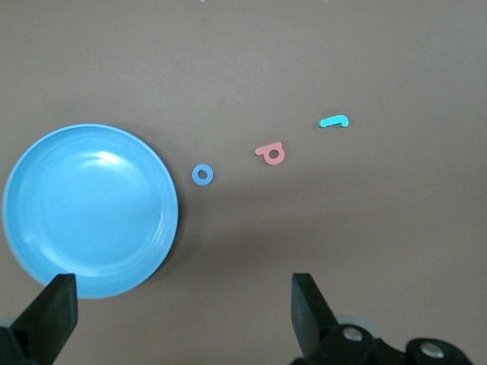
Operator: I need to line up with the blue plate at (90, 200). How far sideways in centimeters? Tell me briefly.
Robot: 12.8cm to the left, more or less.
